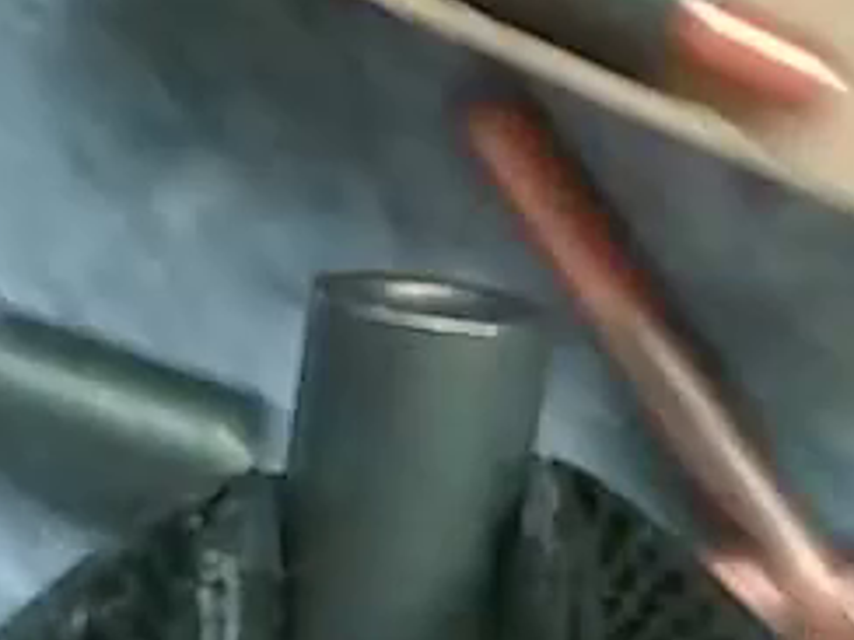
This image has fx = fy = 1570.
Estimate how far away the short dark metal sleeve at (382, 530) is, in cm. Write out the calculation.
Actual span ≈ 1.6 cm
Edges: (281, 515), (503, 549)
Span in the image = √((503 - 281)² + (549 - 515)²) = 225 px
Depth = focal length × actual span / span in the image = 1570 × 1.6 / 225 = 11.2 cm
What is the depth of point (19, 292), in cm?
18.8
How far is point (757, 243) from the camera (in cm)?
17.9
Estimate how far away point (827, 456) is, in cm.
17.9
